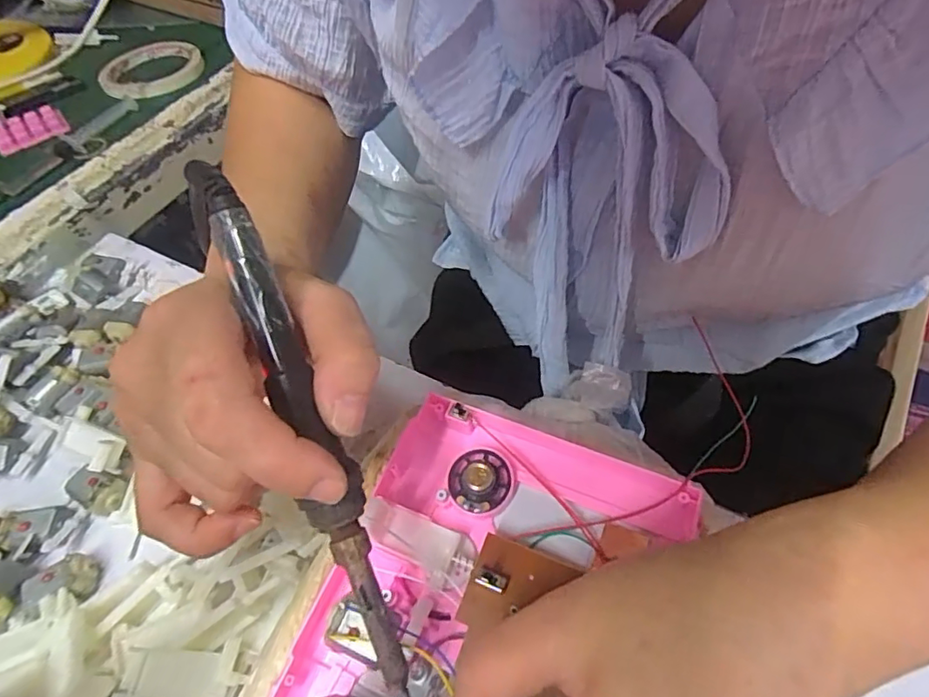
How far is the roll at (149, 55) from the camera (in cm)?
56.6
